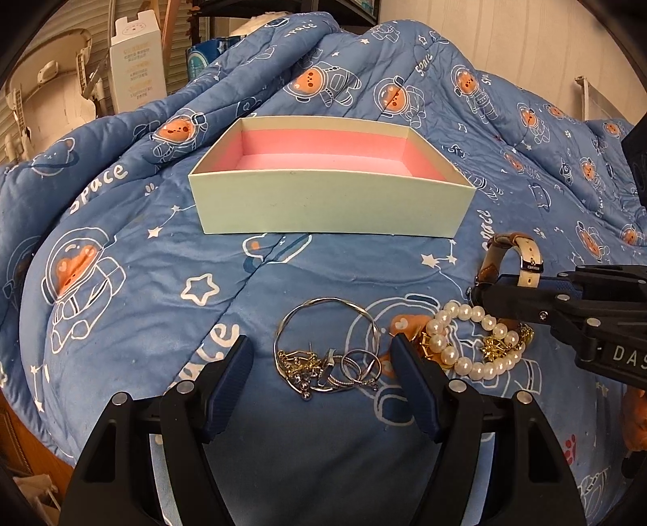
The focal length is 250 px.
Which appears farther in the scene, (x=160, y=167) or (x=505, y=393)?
(x=160, y=167)

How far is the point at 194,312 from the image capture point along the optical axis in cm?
12.0

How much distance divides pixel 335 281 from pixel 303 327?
35 mm

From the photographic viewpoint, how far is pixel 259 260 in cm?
15.1

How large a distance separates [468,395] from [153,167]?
317mm

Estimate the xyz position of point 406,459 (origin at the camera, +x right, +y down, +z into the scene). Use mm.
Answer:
(35, 77, 77)

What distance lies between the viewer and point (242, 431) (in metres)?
0.08

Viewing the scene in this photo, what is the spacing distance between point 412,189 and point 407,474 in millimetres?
159

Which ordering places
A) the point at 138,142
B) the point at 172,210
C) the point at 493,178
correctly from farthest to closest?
the point at 493,178 > the point at 138,142 > the point at 172,210

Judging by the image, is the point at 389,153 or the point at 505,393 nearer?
the point at 505,393

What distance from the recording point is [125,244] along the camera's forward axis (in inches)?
5.49

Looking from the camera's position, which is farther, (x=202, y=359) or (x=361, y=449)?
(x=202, y=359)

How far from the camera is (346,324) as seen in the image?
125 millimetres

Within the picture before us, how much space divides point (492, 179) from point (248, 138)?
0.34m

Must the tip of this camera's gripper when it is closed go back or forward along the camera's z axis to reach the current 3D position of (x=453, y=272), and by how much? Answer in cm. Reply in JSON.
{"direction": "forward", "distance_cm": 2.5}

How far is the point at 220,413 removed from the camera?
0.227 feet

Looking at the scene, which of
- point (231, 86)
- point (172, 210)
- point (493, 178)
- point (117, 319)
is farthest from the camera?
point (493, 178)

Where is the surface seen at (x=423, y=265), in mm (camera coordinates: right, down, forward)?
(68, -5, 158)

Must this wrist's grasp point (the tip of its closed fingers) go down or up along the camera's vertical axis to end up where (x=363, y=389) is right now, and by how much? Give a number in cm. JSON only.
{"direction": "down", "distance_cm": 1.7}

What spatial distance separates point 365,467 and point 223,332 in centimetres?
9.2

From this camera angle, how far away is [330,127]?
24.4cm

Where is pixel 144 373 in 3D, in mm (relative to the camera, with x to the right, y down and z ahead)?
(-87, 49, 90)

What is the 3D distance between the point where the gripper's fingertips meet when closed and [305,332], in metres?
0.01

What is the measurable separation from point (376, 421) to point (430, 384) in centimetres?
3.2

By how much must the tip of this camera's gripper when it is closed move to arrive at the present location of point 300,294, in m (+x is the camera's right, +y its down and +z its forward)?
(-0.012, -0.023, 0.005)

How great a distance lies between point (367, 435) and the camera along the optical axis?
0.09 meters

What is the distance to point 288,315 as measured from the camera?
12.5 cm
